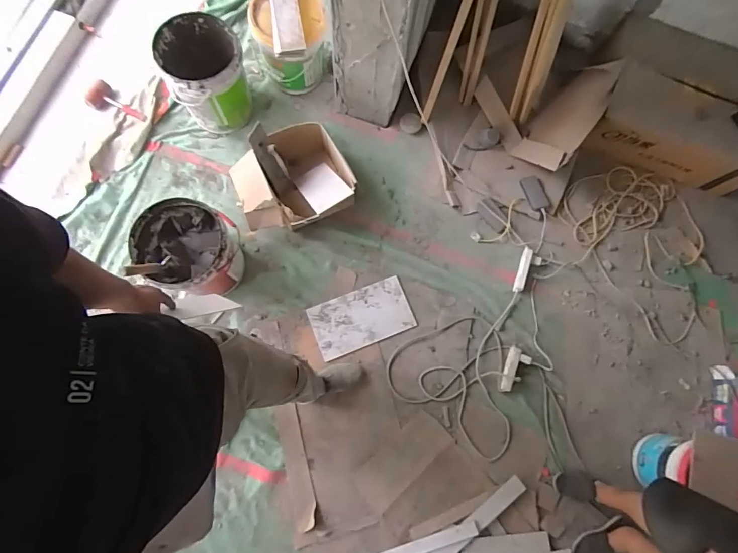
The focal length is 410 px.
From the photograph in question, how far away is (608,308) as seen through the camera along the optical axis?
68.32 inches

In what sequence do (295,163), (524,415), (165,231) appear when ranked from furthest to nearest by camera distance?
(295,163) > (524,415) > (165,231)

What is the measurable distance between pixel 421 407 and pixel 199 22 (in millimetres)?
1733

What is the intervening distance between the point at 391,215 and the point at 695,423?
4.911 ft

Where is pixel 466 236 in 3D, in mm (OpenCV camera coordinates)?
(423, -173, 1754)

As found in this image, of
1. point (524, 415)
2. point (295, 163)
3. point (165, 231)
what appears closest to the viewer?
point (165, 231)

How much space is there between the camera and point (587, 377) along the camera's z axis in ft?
5.486

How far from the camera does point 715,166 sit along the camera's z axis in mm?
1742

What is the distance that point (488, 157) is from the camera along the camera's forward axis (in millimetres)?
1853

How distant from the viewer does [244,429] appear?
1577 mm

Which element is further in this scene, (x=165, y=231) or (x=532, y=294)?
(x=532, y=294)

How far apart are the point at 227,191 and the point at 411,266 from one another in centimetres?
89.4

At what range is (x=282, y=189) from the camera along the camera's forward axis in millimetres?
1676

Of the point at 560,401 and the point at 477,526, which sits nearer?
the point at 477,526

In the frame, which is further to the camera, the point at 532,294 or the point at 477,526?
the point at 532,294

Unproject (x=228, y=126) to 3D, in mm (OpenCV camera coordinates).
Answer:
(-621, -664, 1794)

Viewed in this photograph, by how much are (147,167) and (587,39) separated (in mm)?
2124

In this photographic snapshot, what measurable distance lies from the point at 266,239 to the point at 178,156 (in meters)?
0.567

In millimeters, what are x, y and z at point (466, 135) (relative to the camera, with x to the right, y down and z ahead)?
(443, -639, 1839)

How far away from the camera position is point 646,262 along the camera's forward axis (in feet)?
5.895

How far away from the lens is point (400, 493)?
5.077 ft

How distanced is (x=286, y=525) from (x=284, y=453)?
25.0 centimetres

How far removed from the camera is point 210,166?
5.949ft
